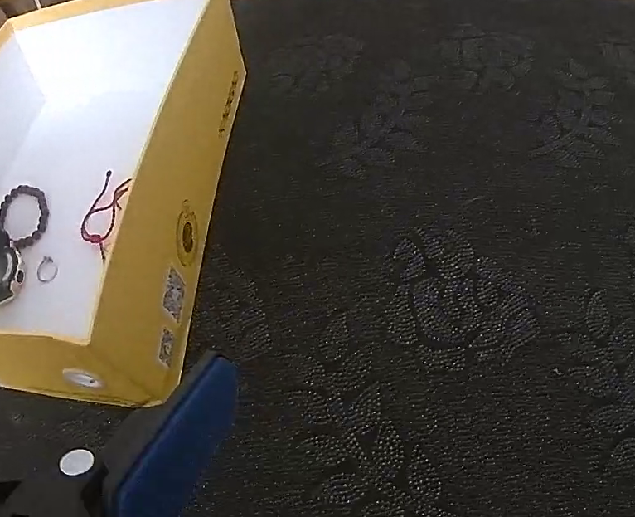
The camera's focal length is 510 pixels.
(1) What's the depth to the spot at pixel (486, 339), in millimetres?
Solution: about 289 millimetres
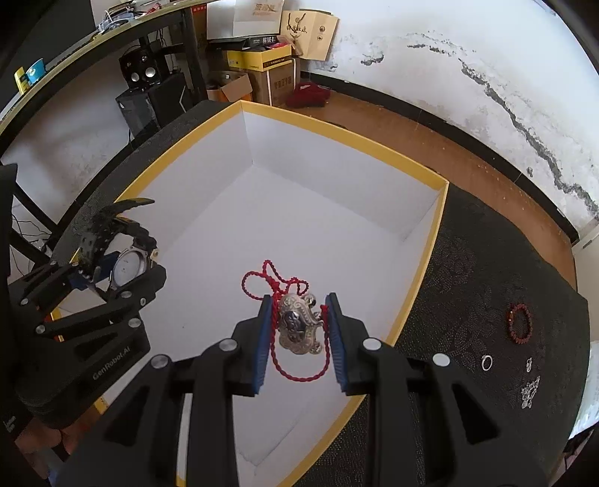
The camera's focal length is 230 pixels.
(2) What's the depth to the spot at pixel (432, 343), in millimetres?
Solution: about 202 millimetres
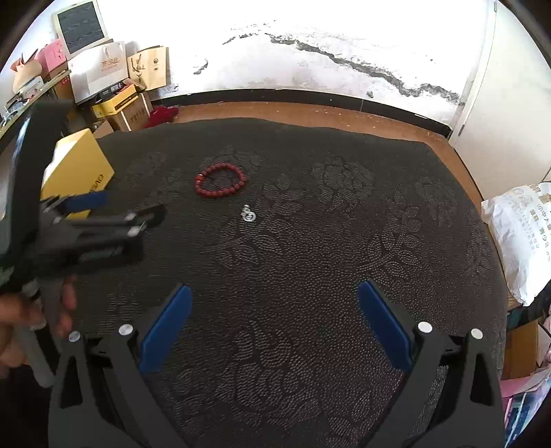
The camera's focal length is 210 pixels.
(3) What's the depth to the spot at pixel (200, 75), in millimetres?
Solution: about 1184 millimetres
